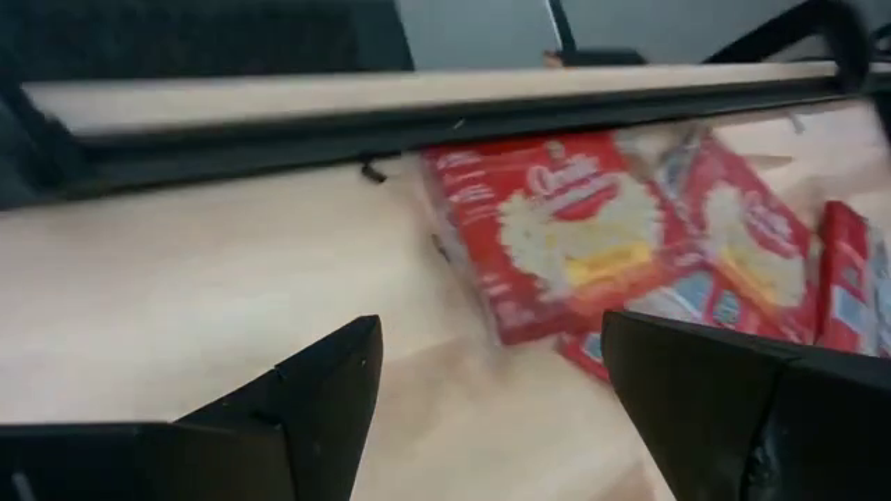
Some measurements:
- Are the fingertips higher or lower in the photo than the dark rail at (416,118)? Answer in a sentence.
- In the photo, the fingertips appear lower than the dark rail at (416,118).
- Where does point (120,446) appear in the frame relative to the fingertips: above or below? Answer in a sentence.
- Point (120,446) appears below the fingertips in the frame.
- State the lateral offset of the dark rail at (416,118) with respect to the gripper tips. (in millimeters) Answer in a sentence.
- The left/right displacement of the dark rail at (416,118) relative to the tool tip is 28 mm to the left.
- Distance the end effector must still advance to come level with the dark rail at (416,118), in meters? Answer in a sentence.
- For the fingertips to be even with the dark rail at (416,118), the arm must advance 0.155 m.
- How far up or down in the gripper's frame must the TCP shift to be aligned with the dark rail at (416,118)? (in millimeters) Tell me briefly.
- The gripper should go 42 mm up.
